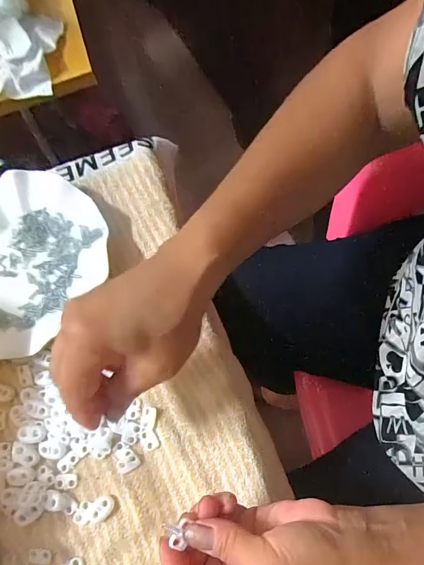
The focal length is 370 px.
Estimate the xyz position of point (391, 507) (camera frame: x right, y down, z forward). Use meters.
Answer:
(0.125, 0.157, 0.209)

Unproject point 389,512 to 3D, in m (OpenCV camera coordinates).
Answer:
(0.119, 0.155, 0.200)

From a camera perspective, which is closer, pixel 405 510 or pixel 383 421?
pixel 405 510

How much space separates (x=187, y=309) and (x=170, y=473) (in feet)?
0.509

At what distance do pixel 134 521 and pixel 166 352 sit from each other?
161 mm

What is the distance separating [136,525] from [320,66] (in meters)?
0.361

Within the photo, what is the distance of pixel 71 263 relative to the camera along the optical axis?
1.267 ft

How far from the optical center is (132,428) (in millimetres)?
298

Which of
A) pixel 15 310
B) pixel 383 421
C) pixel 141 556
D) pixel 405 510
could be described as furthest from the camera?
pixel 15 310

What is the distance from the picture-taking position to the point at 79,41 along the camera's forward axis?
56.2 centimetres

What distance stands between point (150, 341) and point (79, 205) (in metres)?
0.233

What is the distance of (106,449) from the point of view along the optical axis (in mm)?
292

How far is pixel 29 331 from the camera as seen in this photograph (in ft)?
1.165

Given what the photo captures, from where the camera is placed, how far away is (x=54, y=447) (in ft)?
0.984

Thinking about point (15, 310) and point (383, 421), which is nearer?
point (383, 421)

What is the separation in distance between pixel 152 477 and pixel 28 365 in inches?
5.93

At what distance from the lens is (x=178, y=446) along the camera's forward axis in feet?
0.933

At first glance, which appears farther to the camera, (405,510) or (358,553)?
(405,510)

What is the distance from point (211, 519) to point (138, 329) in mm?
120

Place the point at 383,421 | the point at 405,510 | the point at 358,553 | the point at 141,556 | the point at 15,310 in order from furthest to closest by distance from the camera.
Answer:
the point at 15,310 > the point at 383,421 > the point at 141,556 > the point at 405,510 > the point at 358,553

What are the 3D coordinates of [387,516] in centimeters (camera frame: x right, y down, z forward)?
(11.5, 15.4, 19.6)

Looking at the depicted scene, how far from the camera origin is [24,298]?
0.381m

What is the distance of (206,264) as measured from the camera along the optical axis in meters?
0.226
